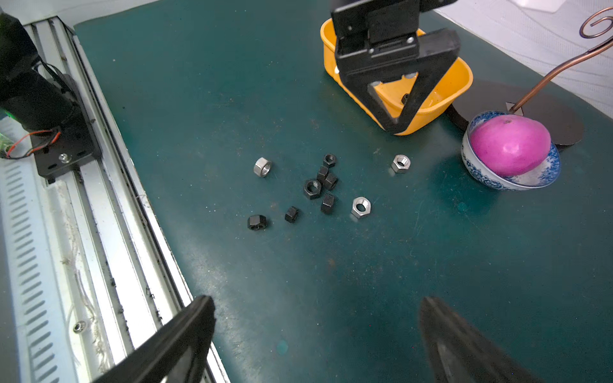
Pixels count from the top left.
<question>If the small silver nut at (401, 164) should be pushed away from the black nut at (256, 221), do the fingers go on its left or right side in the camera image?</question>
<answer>left</answer>
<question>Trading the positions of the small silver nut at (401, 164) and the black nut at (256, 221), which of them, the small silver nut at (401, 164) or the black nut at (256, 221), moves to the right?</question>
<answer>the black nut</answer>
